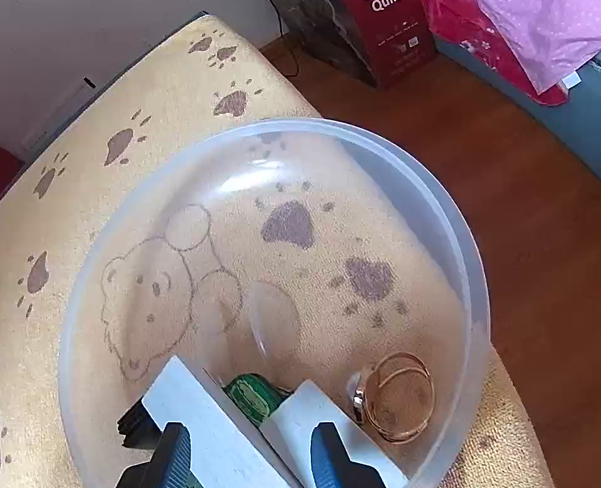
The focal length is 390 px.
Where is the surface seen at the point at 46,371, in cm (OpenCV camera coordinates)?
(-19.7, 9.0, 24.0)

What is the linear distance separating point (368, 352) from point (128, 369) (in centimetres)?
14.4

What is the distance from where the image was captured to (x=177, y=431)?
97mm

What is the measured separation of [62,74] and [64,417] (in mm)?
1532

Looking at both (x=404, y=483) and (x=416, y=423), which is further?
(x=416, y=423)

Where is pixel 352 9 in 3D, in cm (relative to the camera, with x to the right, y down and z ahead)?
(17.0, -70.3, 98.4)

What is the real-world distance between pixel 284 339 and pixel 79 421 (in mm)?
128

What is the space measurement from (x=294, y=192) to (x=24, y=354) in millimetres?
263

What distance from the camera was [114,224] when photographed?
220 mm

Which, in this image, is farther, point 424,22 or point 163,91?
point 424,22

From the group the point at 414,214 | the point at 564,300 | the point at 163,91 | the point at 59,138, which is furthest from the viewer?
the point at 564,300

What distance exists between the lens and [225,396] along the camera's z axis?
149mm

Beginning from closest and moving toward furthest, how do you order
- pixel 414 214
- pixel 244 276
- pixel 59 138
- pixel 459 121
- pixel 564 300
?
pixel 414 214, pixel 244 276, pixel 59 138, pixel 564 300, pixel 459 121

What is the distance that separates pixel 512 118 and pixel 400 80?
0.407 metres

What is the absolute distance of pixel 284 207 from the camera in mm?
217

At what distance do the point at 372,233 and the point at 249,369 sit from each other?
90 millimetres

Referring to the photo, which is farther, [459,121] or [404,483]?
[459,121]

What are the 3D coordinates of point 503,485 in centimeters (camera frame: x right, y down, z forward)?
(8.5, 8.8, 11.6)

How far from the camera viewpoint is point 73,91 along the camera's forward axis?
129.7 centimetres

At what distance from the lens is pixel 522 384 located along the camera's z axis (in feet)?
2.260

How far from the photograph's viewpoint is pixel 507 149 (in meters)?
0.960

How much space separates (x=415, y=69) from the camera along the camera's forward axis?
1229 mm

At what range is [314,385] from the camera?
5.61 inches
